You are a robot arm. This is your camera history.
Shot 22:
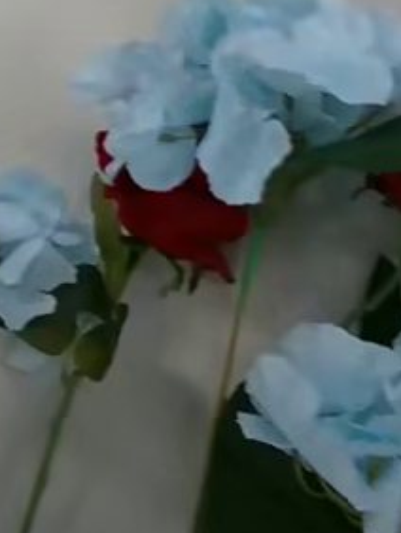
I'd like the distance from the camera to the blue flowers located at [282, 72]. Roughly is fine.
28cm
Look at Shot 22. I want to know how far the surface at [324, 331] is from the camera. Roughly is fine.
27cm
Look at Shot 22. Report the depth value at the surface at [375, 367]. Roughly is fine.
27cm
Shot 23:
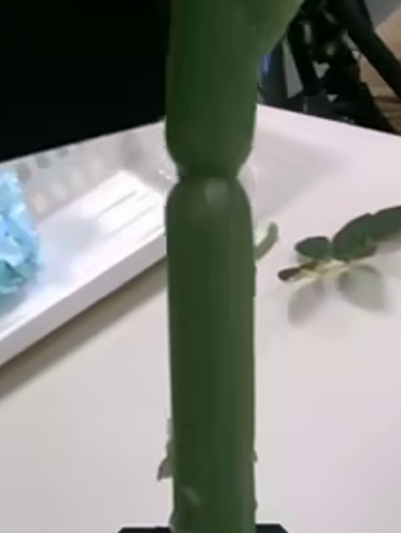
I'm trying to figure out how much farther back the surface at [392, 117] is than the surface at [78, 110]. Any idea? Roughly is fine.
121cm
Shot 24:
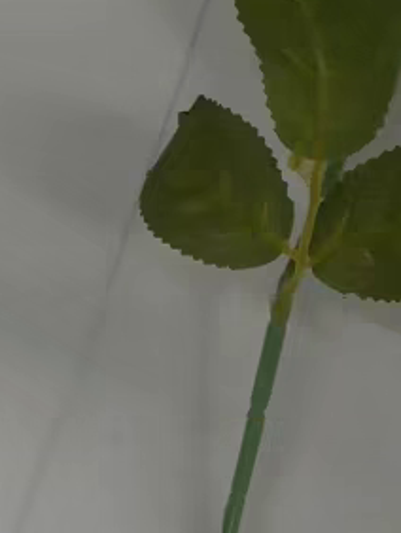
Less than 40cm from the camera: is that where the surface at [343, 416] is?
Yes
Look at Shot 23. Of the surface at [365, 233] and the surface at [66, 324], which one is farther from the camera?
The surface at [66, 324]
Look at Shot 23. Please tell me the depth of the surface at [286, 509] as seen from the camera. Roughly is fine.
43cm
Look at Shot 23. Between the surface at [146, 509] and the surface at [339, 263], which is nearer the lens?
The surface at [146, 509]
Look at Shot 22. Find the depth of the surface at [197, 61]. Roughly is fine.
32cm
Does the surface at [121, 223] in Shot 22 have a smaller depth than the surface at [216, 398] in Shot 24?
No
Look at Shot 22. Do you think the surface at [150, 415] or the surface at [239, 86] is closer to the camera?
The surface at [239, 86]
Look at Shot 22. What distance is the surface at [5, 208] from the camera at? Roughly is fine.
35cm
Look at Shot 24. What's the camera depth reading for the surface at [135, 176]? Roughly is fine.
22cm
